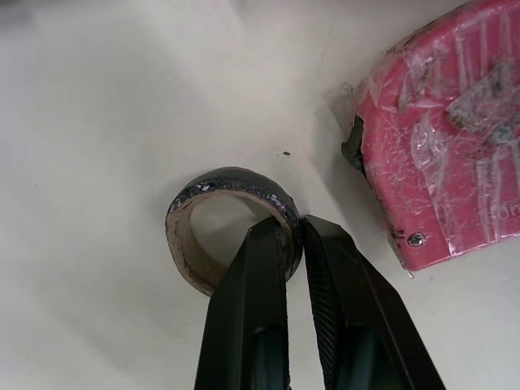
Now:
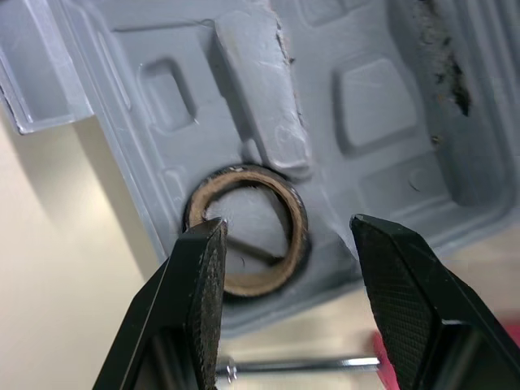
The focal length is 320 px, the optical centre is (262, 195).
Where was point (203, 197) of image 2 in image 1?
moved
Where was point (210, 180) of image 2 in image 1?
moved
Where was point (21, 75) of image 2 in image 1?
out of view
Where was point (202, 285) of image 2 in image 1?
on the gripper
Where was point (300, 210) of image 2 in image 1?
moved
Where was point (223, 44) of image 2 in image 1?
out of view
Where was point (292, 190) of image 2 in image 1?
moved
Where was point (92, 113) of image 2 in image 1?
out of view
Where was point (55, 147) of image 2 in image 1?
out of view
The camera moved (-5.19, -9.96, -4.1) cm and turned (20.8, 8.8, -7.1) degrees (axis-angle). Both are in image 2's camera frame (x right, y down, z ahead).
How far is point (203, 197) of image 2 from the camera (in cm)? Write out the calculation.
Match in image 1: it moved, so can't triangulate
Depth by eye ≈ 10.5 cm
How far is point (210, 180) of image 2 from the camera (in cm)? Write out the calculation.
Match in image 1: it moved, so can't triangulate
Depth by eye ≈ 10.5 cm
